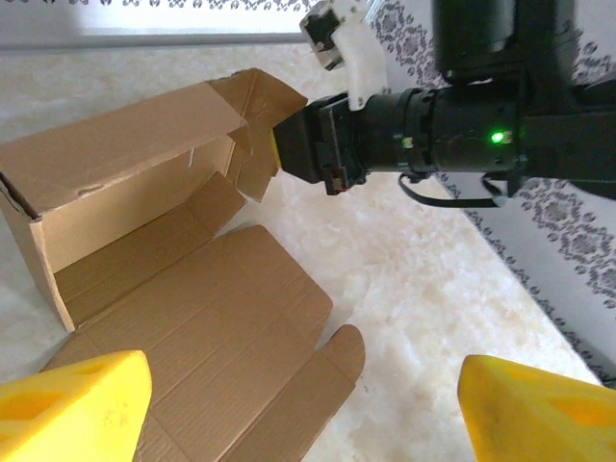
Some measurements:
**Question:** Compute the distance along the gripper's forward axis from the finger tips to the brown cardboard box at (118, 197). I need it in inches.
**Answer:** 8.3 inches from the fingertips.

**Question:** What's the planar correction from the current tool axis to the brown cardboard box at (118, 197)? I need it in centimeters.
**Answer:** Move the gripper 14.8 centimeters to the left and 3.4 centimeters down.

